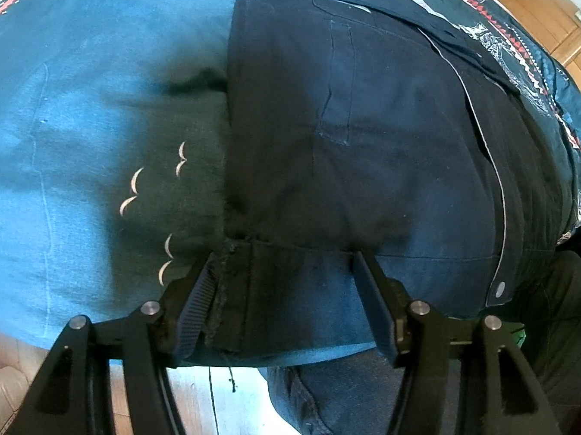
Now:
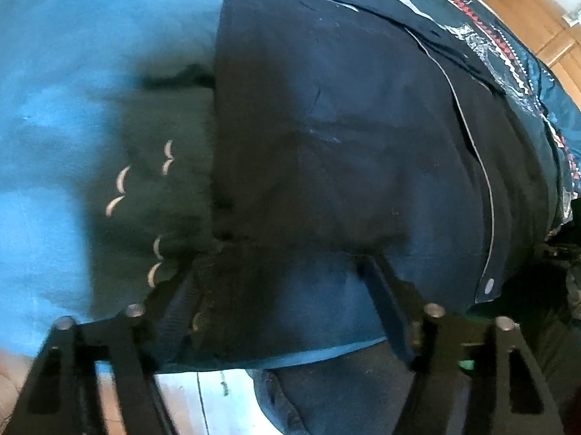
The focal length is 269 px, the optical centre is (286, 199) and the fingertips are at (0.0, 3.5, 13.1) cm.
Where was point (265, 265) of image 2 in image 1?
[279, 264]
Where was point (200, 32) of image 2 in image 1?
[214, 37]
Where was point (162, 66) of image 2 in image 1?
[177, 71]
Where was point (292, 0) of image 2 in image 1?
[305, 2]
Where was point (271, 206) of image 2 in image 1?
[286, 208]
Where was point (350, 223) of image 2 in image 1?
[361, 225]
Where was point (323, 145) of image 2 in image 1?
[335, 148]
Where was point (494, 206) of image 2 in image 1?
[507, 209]
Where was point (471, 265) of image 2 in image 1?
[481, 268]
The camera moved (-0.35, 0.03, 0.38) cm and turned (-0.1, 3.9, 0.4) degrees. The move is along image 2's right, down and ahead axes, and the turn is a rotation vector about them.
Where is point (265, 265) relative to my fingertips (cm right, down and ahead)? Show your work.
In image 1: (279, 264)
Lens distortion: small
Corrected for the turn = (279, 264) rotated by (0.1, -3.9, -0.4) degrees = (261, 264)
Shift in x = 261 - 265 = -4 px, too small to triangulate
Estimated depth ≈ 10.5 cm
Right of the camera = (x - centre x) · depth / focal length = (265 - 286) · 10.5 / 269 = -0.8 cm
Down from the camera = (y - centre y) · depth / focal length = (265 - 199) · 10.5 / 269 = 2.6 cm
From the fingertips = (right, down, depth) - fingertips = (-0.8, 2.6, 10.5) - (0.0, 3.5, 13.1) = (-0.8, -0.9, -2.6) cm
Between the fingers? maybe
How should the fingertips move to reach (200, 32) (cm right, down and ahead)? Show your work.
In image 1: (214, 37)
Lens distortion: too large to triangulate
Estimated depth ≈ 13.6 cm
Right of the camera ≈ -5.3 cm
Down from the camera ≈ -10.4 cm
From the fingertips = (right, down, depth) - fingertips = (-5.3, -10.4, 13.6) - (0.0, 3.5, 13.1) = (-5.3, -13.9, 0.5) cm
Between the fingers? no
